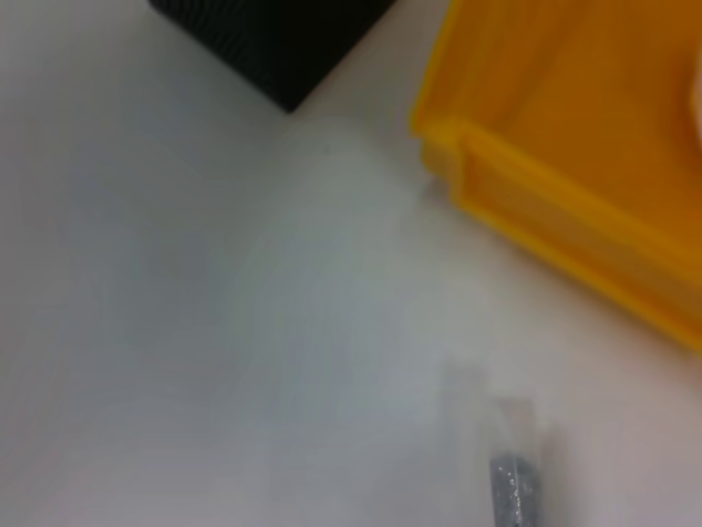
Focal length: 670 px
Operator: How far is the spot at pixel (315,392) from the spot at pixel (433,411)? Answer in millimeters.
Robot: 38 mm
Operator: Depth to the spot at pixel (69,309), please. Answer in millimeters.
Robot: 226 mm
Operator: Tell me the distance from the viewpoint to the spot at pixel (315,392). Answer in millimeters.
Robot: 214 mm
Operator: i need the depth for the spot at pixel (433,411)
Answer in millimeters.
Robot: 210 mm
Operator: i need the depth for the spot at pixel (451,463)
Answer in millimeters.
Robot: 206 mm
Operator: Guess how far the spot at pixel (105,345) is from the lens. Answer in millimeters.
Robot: 222 mm
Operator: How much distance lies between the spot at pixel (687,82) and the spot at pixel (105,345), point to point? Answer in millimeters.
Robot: 215 mm
